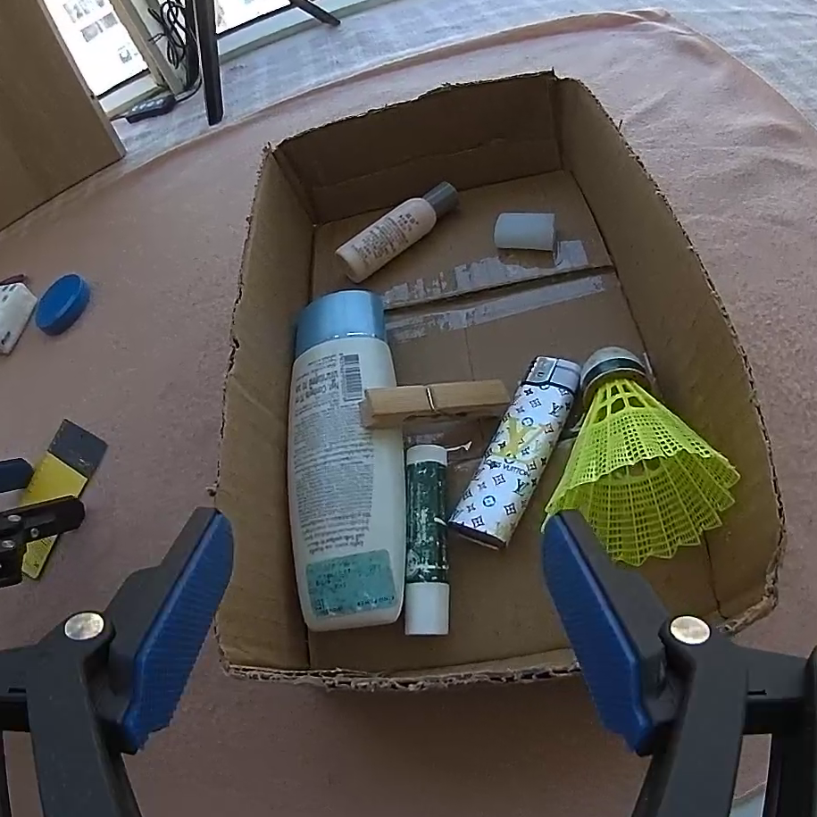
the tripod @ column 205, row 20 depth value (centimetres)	41
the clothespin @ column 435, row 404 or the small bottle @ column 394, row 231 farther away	small bottle
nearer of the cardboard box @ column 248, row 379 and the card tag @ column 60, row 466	cardboard box
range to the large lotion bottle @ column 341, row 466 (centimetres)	20
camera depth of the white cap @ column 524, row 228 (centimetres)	25
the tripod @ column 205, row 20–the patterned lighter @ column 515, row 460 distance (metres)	0.46
